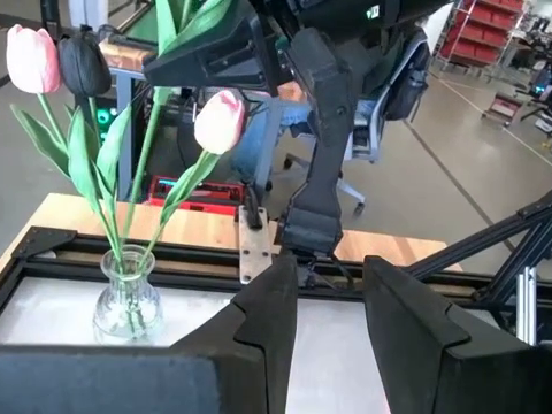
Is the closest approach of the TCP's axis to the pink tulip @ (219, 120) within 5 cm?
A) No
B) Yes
A
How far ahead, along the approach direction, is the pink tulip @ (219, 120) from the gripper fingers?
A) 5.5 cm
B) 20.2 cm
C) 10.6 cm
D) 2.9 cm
B
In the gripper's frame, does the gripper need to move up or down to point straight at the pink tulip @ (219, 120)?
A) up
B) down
A
